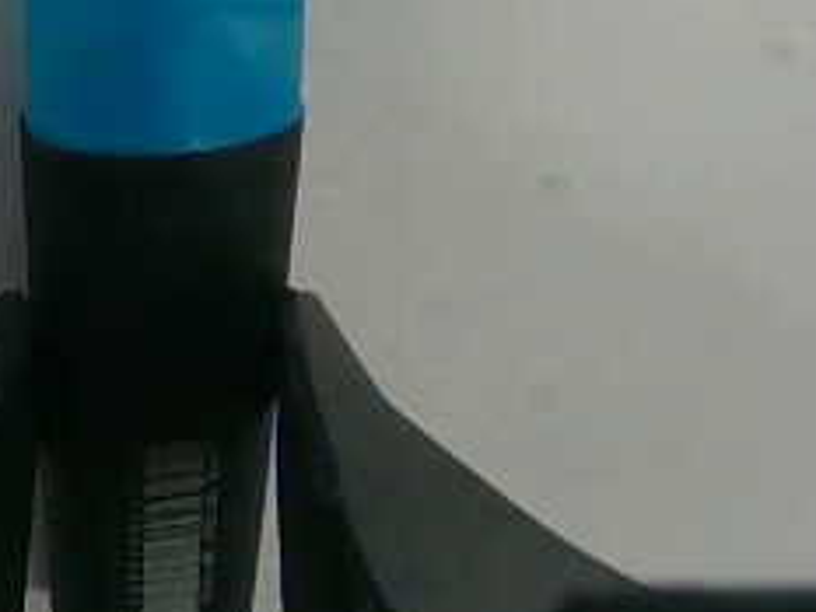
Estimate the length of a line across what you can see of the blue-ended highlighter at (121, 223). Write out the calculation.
Physical size: about 2.6 cm
Edge pixels: (29, 223), (292, 223)
Apparent size = 292 - 29 = 263 px
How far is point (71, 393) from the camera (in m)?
0.138
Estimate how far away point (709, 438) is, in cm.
20.1
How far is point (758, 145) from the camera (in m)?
0.184
